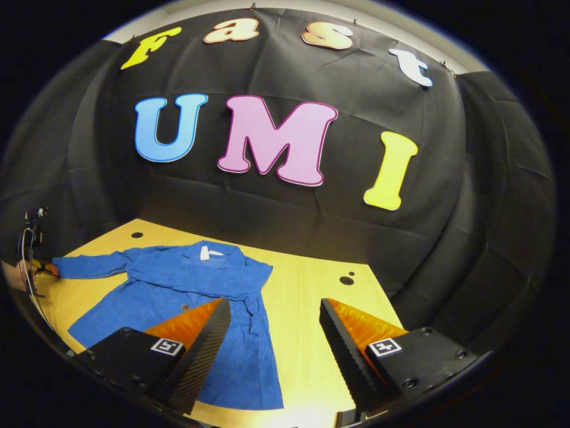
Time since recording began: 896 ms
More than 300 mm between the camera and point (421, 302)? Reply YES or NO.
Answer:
YES.
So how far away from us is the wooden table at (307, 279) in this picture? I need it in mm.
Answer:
568 mm or so.
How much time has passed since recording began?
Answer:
896 ms have passed since recording began.
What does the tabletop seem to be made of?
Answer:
Light-coloured wood
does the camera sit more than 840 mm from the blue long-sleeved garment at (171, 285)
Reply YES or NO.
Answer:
NO.
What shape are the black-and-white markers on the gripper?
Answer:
Square
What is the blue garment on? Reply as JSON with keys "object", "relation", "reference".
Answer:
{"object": "blue garment", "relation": "on", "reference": "table"}
